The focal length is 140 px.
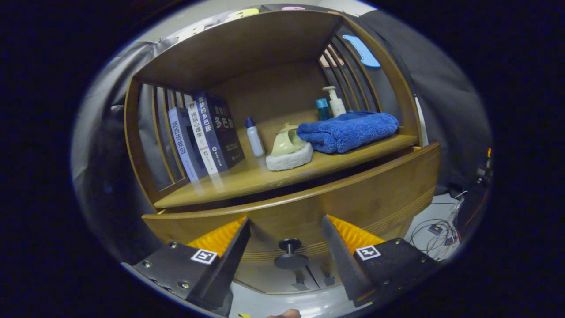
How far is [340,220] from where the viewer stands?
12.7 centimetres

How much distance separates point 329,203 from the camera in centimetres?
14.2

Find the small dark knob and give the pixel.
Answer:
(289, 254)

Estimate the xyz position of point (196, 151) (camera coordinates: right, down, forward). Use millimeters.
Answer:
(-260, -43, 361)

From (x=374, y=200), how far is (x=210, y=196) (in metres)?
0.222

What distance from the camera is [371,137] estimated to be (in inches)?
7.69

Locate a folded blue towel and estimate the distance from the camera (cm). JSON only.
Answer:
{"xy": [348, 130], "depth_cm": 19.0}

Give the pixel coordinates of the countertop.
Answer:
[247,176]

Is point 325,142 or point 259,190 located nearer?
point 259,190

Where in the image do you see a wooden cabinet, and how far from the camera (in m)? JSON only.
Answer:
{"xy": [273, 88], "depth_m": 0.465}

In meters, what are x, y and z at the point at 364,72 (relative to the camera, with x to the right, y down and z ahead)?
(0.186, -0.248, 0.234)

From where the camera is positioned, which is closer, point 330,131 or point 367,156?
point 367,156

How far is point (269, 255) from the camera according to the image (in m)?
0.149

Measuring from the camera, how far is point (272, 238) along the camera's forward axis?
5.76 inches

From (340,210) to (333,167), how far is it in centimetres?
6.3

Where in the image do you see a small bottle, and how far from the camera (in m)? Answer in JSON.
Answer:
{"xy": [255, 138], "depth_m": 0.410}

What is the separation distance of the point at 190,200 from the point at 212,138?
0.724ft

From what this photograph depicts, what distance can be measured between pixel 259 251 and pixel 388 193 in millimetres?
181

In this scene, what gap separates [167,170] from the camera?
10.99 inches

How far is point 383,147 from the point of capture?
7.20 inches

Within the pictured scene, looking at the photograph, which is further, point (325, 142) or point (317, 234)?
point (325, 142)

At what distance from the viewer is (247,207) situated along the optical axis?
14.5cm
